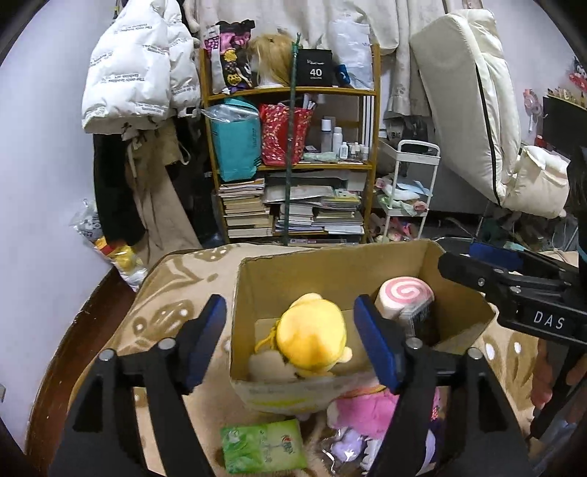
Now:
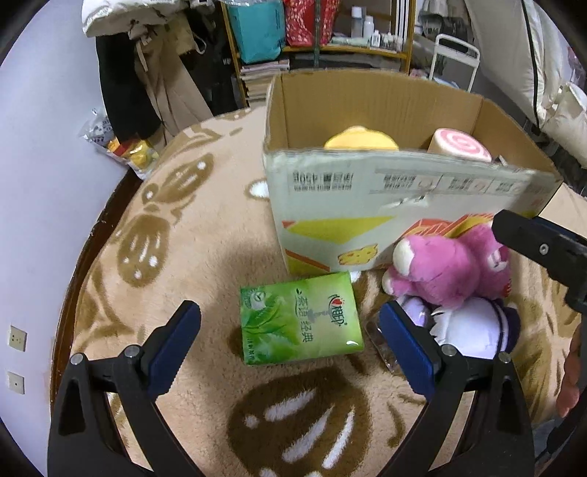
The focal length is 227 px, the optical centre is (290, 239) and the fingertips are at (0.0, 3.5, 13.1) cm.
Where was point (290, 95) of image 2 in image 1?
[255, 276]
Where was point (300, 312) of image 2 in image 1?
[263, 445]
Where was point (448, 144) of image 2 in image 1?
[391, 300]
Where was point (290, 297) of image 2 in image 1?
[255, 435]
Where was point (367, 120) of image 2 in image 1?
[321, 282]
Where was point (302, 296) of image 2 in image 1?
[264, 435]
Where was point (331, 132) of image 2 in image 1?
[289, 299]
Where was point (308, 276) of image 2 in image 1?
[268, 419]
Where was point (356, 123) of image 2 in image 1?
[311, 287]
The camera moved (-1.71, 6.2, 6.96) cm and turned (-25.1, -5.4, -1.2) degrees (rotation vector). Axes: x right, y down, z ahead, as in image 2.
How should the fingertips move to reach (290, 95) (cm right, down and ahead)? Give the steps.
Same point in image 1: (255, 276)
Lens distortion: too large to triangulate
Depth by eye ≈ 17.9 cm
Right of the camera ≈ 0.0 cm
Down from the camera ≈ -13.3 cm
From the fingertips = (right, down, depth) - fingertips = (0.0, -13.3, 17.9) - (0.0, 3.5, 13.1) = (0.0, -16.8, 4.8) cm
Between the fingers? no
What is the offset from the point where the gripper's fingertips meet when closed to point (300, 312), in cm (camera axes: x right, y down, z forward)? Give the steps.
Same point in image 1: (263, 445)
Lens distortion: too large to triangulate
Depth by eye ≈ 13.1 cm
Right of the camera ≈ 0.6 cm
Down from the camera ≈ 4.4 cm
From the fingertips = (right, down, depth) - fingertips = (0.6, 4.4, 13.1) - (0.0, 3.5, 13.1) = (0.6, 0.9, 0.0) cm
Between the fingers? yes
